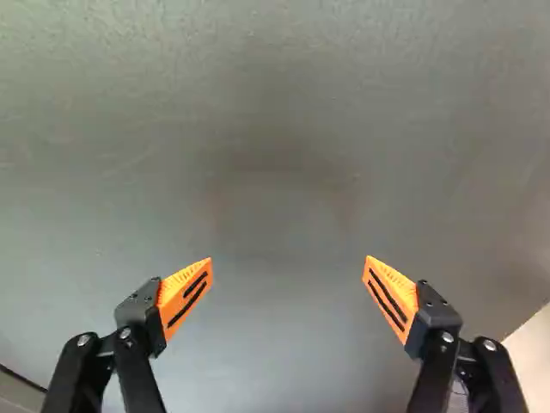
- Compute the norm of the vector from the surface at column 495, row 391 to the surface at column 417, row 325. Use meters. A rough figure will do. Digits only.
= 0.04
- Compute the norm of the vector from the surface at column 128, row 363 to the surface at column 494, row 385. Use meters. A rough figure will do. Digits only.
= 0.16
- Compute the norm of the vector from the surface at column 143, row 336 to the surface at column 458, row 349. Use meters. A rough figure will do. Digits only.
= 0.16
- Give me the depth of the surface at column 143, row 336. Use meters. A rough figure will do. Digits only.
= 0.11
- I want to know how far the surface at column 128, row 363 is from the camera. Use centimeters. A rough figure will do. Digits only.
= 9
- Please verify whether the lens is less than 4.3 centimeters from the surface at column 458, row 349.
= No
